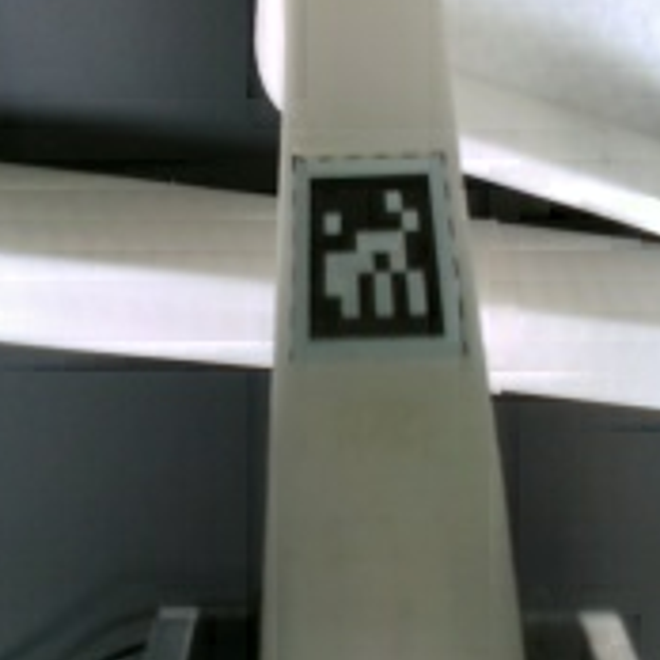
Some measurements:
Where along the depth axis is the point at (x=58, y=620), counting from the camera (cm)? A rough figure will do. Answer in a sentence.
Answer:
It's roughly 30 cm from the lens.
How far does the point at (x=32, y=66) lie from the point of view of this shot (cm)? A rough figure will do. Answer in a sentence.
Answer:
I'd estimate 20 cm.
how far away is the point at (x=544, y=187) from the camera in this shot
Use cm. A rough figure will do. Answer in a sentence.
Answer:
Its depth is about 19 cm.
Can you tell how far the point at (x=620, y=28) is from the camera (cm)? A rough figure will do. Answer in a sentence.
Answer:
I'd say 19 cm.
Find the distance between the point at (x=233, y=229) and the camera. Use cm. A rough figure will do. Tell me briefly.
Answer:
20 cm or so.
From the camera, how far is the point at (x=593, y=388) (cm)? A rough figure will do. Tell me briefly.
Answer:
About 21 cm.
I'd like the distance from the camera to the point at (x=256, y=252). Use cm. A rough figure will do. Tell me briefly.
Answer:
Roughly 20 cm from the viewpoint.
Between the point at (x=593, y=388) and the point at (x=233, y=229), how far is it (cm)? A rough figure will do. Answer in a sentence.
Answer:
It's about 13 cm.
